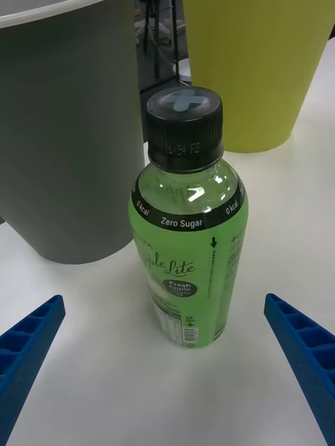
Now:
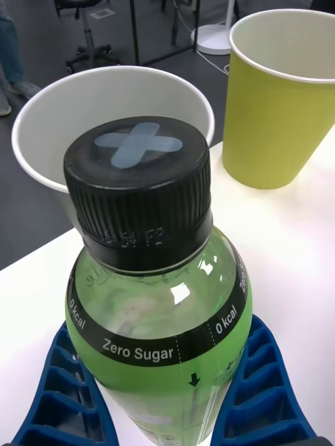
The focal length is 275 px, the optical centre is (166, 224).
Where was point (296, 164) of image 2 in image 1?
[284, 104]
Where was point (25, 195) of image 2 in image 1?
hidden
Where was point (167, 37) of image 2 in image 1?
[151, 73]
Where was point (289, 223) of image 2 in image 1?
[289, 180]
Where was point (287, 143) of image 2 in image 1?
[267, 66]
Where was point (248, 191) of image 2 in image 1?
[231, 154]
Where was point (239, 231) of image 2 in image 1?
hidden
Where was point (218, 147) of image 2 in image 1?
hidden
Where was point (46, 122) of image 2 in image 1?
out of view
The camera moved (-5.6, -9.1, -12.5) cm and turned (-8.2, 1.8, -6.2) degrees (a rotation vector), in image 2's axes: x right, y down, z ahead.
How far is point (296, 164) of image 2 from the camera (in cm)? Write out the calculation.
Same point in image 1: (284, 104)
Lens distortion: small
Without the rotation = (284, 104) rotated by (8.2, -1.8, 6.2) degrees = (297, 70)
Parallax in y = 70 - 164 = -94 px
Pixels from centre = 70 - 224 = -154 px
Depth = (focal length × move down - pixels from centre × move ahead) / parallax = (275 × (-9.1) - (-154) × (-12.5)) / (-94) = (-2502.5 - 1925) / (-94) = -4427.5 / (-94) = 47.1 cm
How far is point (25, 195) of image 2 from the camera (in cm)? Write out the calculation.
Same point in image 1: hidden, so can't triangulate
Depth by eye ≈ 147.4 cm
